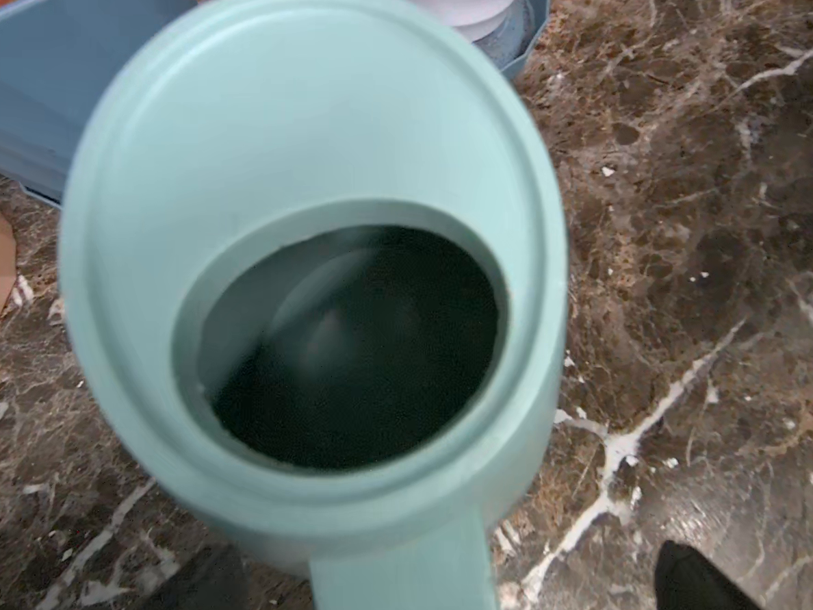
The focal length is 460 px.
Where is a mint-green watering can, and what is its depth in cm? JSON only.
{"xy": [348, 122], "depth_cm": 8.0}
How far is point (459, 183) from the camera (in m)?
0.08
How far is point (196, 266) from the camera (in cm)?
7.4
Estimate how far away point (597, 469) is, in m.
0.23
